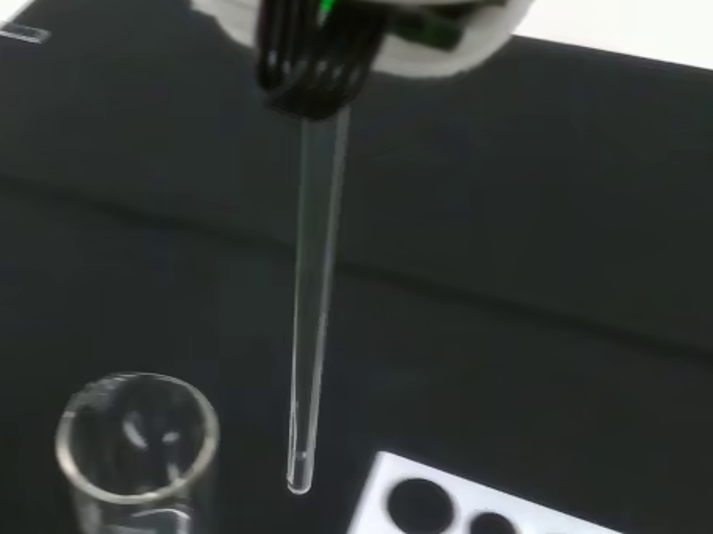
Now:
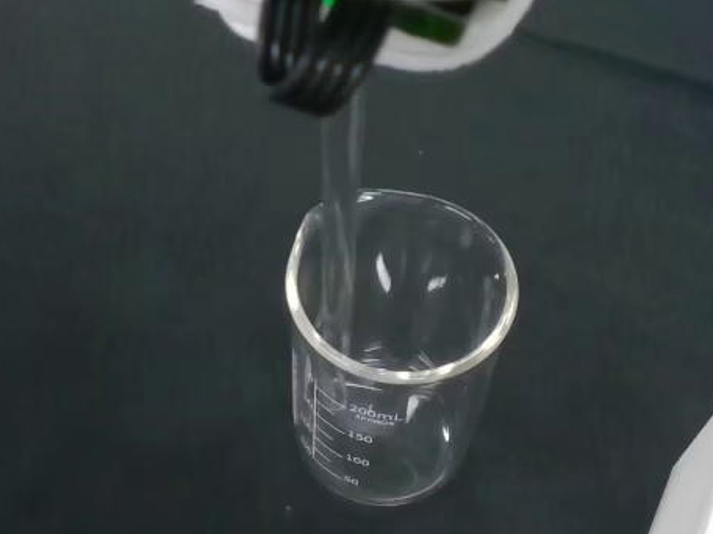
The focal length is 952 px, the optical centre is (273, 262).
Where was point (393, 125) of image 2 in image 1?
[164, 319]
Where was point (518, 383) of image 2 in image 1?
[252, 503]
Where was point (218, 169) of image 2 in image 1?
[29, 365]
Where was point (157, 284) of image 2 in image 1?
out of view
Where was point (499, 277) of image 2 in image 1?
[200, 426]
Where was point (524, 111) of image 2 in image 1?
[261, 301]
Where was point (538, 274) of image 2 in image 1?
[269, 421]
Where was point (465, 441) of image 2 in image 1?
out of view
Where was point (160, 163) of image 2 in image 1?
out of view
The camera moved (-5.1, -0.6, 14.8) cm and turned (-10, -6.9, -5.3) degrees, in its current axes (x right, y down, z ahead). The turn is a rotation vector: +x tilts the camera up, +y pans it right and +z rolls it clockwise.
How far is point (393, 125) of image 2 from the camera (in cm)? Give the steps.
Same point in image 1: (164, 319)
Lens distortion: small
Without the rotation = (164, 319) rotated by (10, 6.9, 5.3) degrees = (282, 147)
Shift in x = 282 - 393 = -111 px
Pixels from centre = 282 - 273 = 9 px
Depth = (focal length * move right - pixels from centre * move ahead) / shift = (952 * (-5.1) - 9 * 14.8) / (-111) = (-4855.2 - 133.2) / (-111) = -4988.4 / (-111) = 44.9 cm
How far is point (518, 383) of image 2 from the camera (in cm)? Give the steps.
Same point in image 1: (252, 503)
Lens distortion: small
Without the rotation = (252, 503) rotated by (10, 6.9, 5.3) degrees = (352, 335)
Shift in x = 352 - 518 = -166 px
Pixels from centre = 352 - 273 = 79 px
Depth = (focal length * move right - pixels from centre * move ahead) / shift = (952 * (-5.1) - 79 * 14.8) / (-166) = (-4855.2 - 1169.2) / (-166) = -6024.4 / (-166) = 36.3 cm
